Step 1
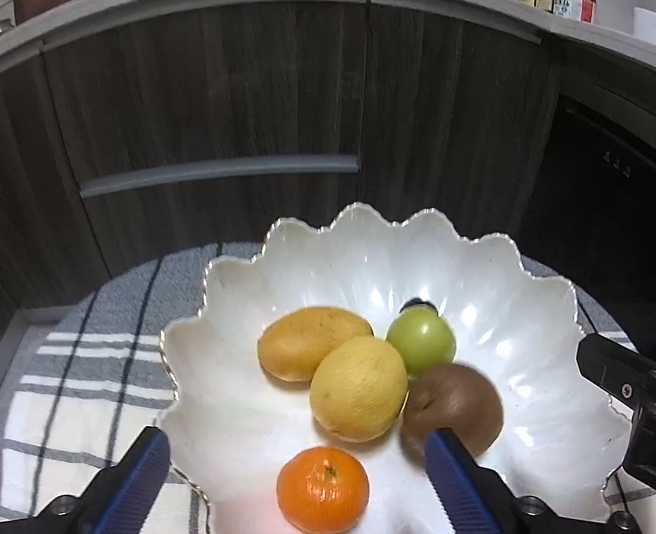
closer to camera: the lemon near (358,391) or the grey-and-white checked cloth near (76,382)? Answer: The lemon
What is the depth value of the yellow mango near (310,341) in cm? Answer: 21.9 centimetres
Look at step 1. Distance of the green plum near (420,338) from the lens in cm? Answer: 21.5 centimetres
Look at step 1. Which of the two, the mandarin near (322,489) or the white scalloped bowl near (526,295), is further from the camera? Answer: The white scalloped bowl
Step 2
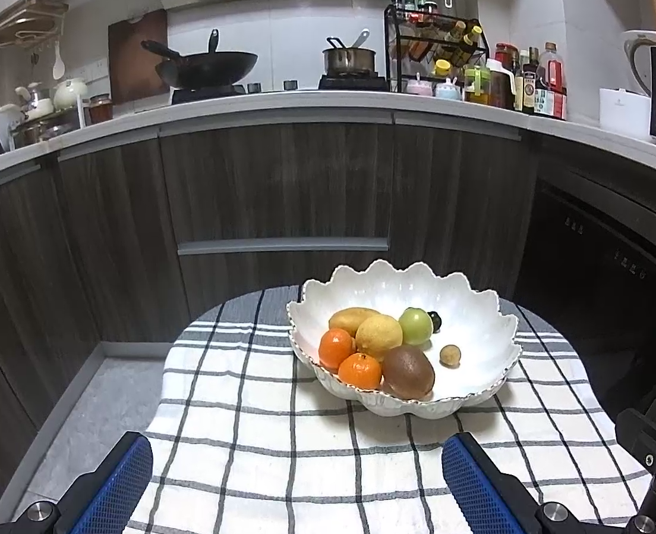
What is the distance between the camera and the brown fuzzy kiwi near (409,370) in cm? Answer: 35.8 centimetres
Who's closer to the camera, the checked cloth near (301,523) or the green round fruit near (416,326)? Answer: The checked cloth
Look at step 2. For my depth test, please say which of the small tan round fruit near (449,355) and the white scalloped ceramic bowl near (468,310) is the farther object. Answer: The white scalloped ceramic bowl
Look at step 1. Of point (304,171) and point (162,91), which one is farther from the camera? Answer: Point (304,171)
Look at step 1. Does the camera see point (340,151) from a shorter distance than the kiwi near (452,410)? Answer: No
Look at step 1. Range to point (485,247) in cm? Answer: 27.7 centimetres
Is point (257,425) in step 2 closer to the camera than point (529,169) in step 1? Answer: Yes
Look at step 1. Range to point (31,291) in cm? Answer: 76.7 centimetres
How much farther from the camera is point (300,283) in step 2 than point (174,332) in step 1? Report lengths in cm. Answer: 83.7 centimetres
